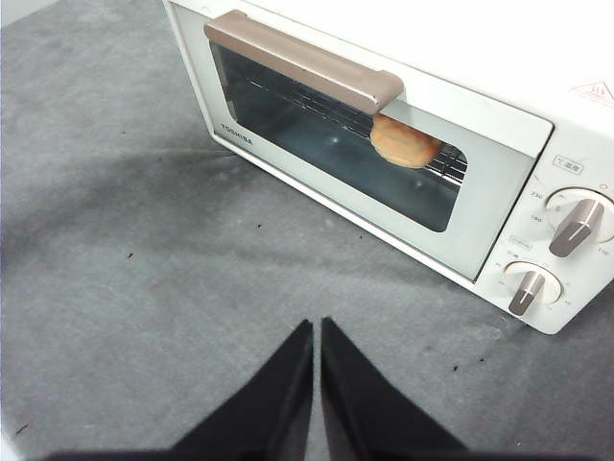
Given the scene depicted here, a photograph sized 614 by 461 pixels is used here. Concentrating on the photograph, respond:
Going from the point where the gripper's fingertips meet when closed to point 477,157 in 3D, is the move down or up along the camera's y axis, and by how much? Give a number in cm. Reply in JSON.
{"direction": "up", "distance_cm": 7.0}

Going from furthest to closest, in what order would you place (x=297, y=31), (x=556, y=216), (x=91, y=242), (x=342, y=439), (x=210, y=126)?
(x=210, y=126)
(x=91, y=242)
(x=297, y=31)
(x=556, y=216)
(x=342, y=439)

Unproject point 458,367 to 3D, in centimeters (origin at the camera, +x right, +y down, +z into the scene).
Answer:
(11.0, 10.7, 33.5)

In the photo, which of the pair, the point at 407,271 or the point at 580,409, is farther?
the point at 407,271

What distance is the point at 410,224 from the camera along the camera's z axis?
0.340 metres

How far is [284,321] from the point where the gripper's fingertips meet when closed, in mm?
247

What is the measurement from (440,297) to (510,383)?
0.082 meters

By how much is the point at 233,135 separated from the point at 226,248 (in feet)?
0.384

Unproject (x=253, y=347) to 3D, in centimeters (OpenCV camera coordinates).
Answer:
(-5.0, 9.6, 35.3)

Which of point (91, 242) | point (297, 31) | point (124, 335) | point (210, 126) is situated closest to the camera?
point (297, 31)

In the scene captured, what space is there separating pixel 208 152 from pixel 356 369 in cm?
42.7

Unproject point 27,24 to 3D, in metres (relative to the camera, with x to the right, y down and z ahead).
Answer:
(-0.439, -0.313, 0.659)

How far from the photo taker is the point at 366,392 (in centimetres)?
8.2

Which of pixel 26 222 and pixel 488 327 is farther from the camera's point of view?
pixel 26 222

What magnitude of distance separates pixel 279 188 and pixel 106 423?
253 mm

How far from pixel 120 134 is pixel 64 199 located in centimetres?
10.0

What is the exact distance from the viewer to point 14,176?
0.477 metres

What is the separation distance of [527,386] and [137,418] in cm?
29.2

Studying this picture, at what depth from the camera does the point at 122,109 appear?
0.530 metres

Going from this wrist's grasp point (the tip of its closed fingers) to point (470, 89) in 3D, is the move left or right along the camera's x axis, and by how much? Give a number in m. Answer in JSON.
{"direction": "right", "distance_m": 0.077}

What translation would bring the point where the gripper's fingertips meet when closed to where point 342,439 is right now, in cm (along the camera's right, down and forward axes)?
(0.5, 1.4, -3.3)

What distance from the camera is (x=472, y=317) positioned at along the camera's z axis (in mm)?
357

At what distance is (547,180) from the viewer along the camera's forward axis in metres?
0.223

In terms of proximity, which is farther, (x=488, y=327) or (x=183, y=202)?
(x=183, y=202)

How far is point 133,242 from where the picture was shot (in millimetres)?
418

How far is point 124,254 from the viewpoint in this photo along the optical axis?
1.347 feet

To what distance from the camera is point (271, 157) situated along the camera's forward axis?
1.391ft
